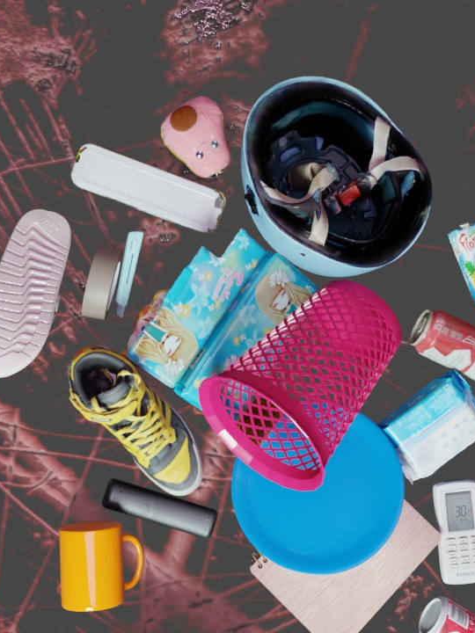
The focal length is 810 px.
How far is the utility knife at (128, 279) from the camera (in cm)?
108.8
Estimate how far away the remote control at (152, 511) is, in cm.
106.2
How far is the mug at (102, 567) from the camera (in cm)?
102.9
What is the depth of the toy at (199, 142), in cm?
109.4
